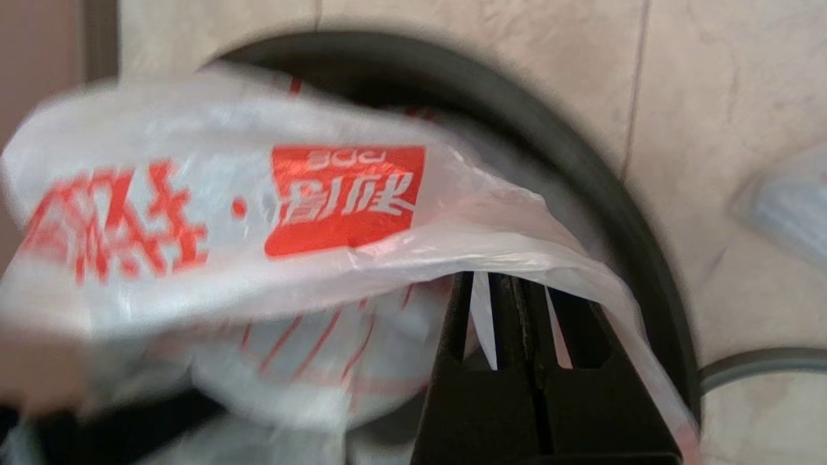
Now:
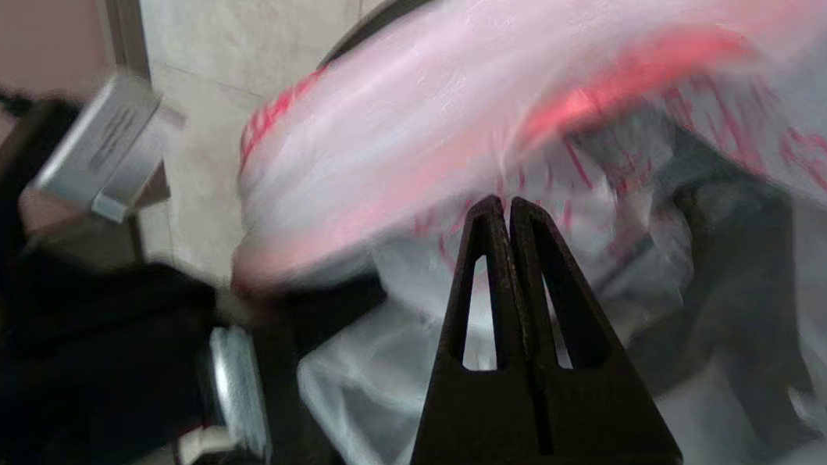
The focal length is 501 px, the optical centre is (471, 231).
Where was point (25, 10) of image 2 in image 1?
[12, 254]
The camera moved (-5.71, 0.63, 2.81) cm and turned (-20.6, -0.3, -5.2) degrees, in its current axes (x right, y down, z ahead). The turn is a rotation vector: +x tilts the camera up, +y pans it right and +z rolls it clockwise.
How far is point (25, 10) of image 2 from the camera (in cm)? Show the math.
Match in image 1: (12, 254)
Lens distortion: too large to triangulate
Depth by eye ~ 48.1 cm
